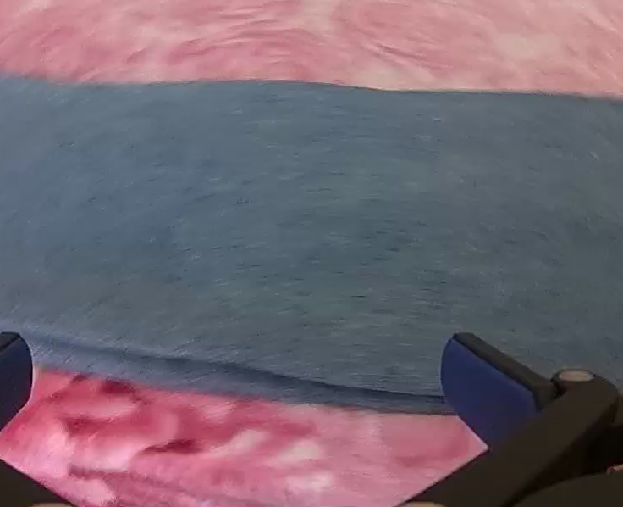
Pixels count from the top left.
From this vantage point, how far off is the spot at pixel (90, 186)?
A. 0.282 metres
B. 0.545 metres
A
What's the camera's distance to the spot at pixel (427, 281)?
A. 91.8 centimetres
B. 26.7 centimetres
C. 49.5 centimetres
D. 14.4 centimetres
B
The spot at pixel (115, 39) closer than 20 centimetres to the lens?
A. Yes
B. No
B
